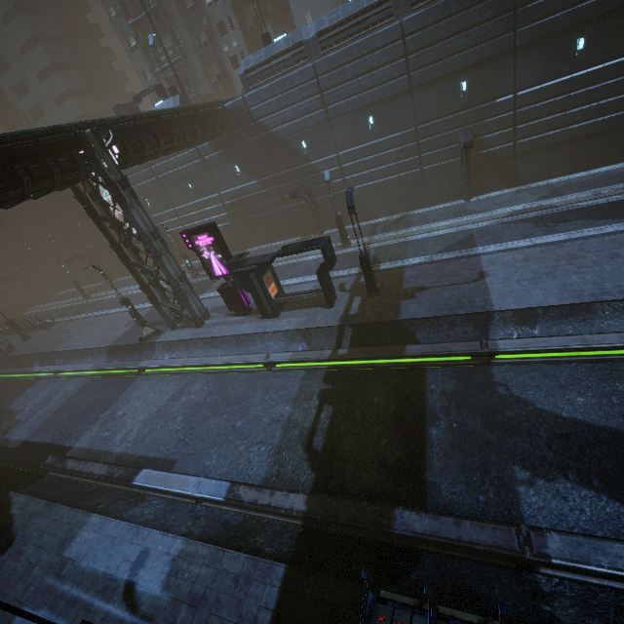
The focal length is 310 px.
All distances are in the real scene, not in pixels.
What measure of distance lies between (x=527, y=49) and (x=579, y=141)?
22.0ft

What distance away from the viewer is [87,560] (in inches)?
391

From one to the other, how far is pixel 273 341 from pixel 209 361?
3897 mm

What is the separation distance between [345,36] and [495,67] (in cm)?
985

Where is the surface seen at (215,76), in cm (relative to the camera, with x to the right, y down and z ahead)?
(-1130, -2771, 3672)

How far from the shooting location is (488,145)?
71.1ft

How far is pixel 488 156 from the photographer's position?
22016 millimetres

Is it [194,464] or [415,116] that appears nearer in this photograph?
[194,464]

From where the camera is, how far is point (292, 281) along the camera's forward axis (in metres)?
22.2

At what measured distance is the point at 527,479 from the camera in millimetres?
8734

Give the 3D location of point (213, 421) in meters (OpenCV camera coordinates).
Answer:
(-4.69, 5.20, 14.79)

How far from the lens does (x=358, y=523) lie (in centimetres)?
857

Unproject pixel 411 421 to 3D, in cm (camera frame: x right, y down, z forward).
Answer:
(364, 399, 1136)

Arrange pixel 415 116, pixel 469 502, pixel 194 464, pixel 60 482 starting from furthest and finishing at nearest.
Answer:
pixel 415 116
pixel 60 482
pixel 194 464
pixel 469 502

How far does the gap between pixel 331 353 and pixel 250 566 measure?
8.54m

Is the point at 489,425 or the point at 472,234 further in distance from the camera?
the point at 472,234

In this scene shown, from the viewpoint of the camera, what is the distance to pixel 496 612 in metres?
6.43

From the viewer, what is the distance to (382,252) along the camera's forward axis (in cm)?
2125

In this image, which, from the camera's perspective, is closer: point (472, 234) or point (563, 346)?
point (563, 346)

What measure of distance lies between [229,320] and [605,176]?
83.3 ft

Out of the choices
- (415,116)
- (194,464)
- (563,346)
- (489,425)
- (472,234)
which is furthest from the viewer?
(415,116)

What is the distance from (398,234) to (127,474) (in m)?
21.0

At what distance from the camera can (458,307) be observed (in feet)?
45.8
